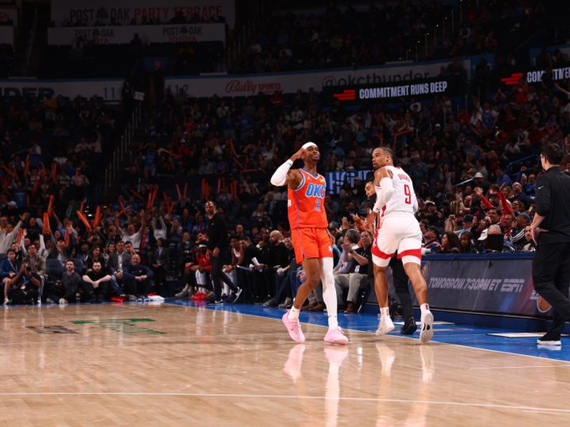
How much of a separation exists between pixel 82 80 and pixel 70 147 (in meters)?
4.15

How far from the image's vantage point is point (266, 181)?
2786 centimetres

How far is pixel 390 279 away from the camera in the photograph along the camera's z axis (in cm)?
1456

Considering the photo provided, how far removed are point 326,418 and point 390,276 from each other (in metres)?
9.36

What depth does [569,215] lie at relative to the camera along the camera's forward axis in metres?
9.40

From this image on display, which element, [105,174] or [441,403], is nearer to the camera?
[441,403]

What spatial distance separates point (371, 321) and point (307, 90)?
19.7 metres

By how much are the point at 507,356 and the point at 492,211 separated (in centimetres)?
566

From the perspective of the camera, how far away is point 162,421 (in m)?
5.34

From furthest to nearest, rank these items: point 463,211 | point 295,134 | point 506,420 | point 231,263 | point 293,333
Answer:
point 295,134 > point 231,263 > point 463,211 > point 293,333 > point 506,420

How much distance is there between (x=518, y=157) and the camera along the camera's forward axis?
71.5 ft

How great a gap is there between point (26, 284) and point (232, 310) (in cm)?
639

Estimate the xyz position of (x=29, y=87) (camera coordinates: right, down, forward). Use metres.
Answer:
(-10.29, -5.06, 33.56)

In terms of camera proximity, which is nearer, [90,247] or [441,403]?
[441,403]

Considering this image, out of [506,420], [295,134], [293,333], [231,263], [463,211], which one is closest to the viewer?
[506,420]

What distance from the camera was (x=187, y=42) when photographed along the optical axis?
118 ft

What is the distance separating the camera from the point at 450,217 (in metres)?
16.1

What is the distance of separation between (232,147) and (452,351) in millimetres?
20751

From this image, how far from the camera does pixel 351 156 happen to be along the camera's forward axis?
26.4 m

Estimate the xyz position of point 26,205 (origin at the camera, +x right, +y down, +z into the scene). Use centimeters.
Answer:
(-826, -26, 2661)

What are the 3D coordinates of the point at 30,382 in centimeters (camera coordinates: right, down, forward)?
(-216, 143, 707)

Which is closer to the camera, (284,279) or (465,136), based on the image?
(284,279)

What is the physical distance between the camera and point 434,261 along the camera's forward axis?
13.7 m
